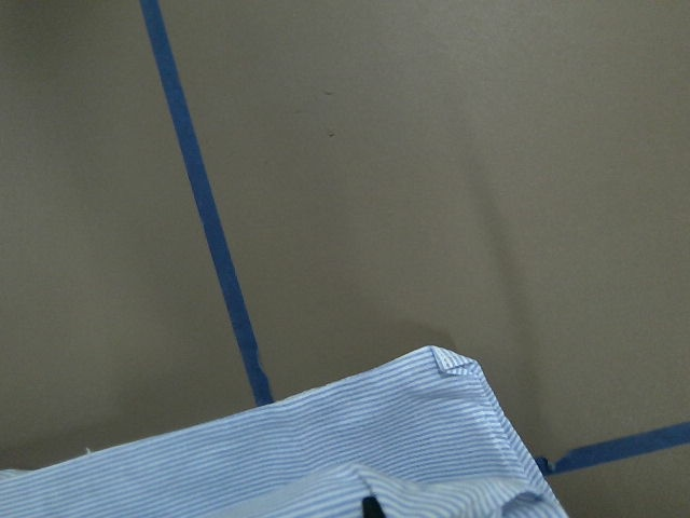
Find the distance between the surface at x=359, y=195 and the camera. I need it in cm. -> Approximately 25.2 cm.
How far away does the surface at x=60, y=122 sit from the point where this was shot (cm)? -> Approximately 27.1 cm.
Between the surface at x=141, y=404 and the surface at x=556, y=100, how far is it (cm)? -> Approximately 26.1 cm.
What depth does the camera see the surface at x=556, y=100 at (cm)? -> Approximately 24.1 cm.
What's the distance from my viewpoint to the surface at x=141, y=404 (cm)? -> Approximately 26.5 cm.
